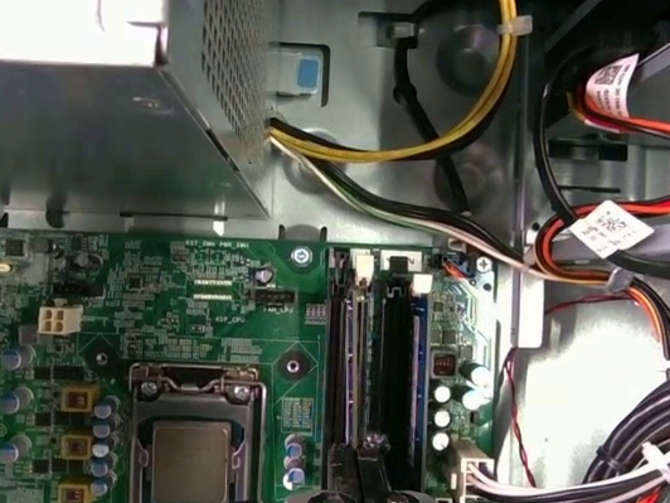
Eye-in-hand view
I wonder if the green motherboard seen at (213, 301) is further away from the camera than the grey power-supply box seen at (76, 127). Yes
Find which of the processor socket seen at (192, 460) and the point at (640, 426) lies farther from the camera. Probably the processor socket seen at (192, 460).
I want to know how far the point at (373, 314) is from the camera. 19.4 cm.
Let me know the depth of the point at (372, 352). Around 19.2 cm.
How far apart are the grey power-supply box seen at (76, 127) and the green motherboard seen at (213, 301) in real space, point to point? ~11.9 cm
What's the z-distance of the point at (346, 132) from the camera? It's 21.3 cm away.
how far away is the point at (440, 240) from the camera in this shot Roughly 20.3 cm.
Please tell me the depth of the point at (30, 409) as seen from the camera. That's 18.9 cm.
